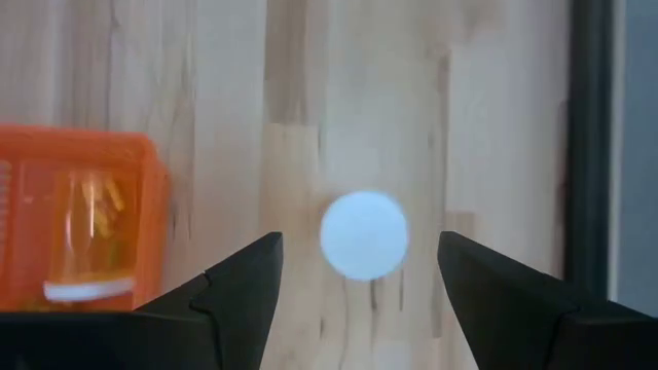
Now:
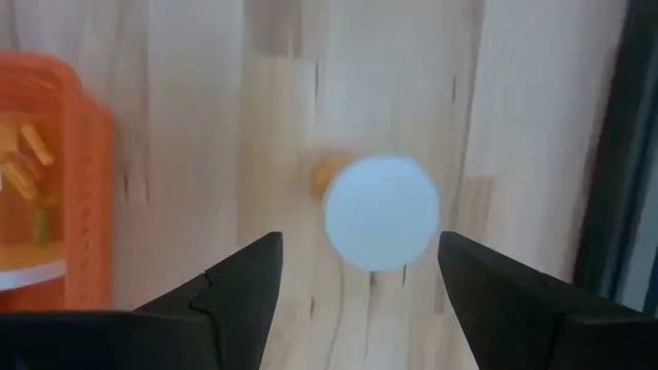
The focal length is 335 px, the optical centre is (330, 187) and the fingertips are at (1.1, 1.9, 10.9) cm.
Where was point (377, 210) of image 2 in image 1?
[361, 231]
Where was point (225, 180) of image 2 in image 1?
[249, 219]
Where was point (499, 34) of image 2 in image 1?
[463, 98]
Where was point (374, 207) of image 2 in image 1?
[359, 228]
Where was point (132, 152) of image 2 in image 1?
[179, 199]
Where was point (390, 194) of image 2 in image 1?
[370, 219]
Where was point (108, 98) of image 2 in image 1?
[167, 159]
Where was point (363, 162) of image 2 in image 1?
[350, 195]
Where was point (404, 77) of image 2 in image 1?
[389, 134]
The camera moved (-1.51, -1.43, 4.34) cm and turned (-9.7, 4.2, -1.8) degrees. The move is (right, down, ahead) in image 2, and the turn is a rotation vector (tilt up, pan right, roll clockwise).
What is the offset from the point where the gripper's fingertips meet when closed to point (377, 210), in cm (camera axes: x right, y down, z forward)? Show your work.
In image 1: (361, 231)
Lens distortion: small
Without the rotation = (361, 231) rotated by (9.7, -4.2, 1.8) degrees = (336, 175)
Parallax in x = 336 − 377 = -41 px
Pixels from centre = 336 − 330 = 6 px
Depth = (focal length × move right − pixels from centre × move ahead) ÷ parallax = (335 × (-1.51) − 6 × 4.34) ÷ (-41) = (-505.85 − 26.04) ÷ (-41) = -531.89 ÷ (-41) = 13.0 cm
Right of the camera = (x − centre x) × depth ÷ focal length = (377 − 330) × 13.0 ÷ 335 = 1.8 cm
Down from the camera = (y − centre y) × depth ÷ focal length = (210 − 187) × 13.0 ÷ 335 = 0.9 cm
Offset = (right, down, depth) − fingertips = (1.8, 0.9, 13.0) − (1.1, 1.9, 10.9) = (0.7, -1.0, 2.1) cm
Between the fingers? no
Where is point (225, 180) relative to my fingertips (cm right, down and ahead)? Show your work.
In image 1: (249, 219)
Lens distortion: small
Without the rotation = (249, 219) rotated by (9.7, -4.2, 1.8) degrees = (222, 159)
Parallax in y = 159 − 180 = -21 px
Pixels from centre = 159 − 187 = -28 px
Depth = (focal length × move down − pixels from centre × move ahead) ÷ parallax = (335 × (-1.43) − (-28) × 4.34) ÷ (-21) = (-479.05 − (-121.52)) ÷ (-21) = -357.53 ÷ (-21) = 17.0 cm
Right of the camera = (x − centre x) × depth ÷ focal length = (225 − 330) × 17.0 ÷ 335 = -5.3 cm
Down from the camera = (y − centre y) × depth ÷ focal length = (180 − 187) × 17.0 ÷ 335 = -0.4 cm
Offset = (right, down, depth) − fingertips = (-5.3, -0.4, 17.0) − (1.1, 1.9, 10.9) = (-6.4, -2.3, 6.1) cm
Between the fingers? no
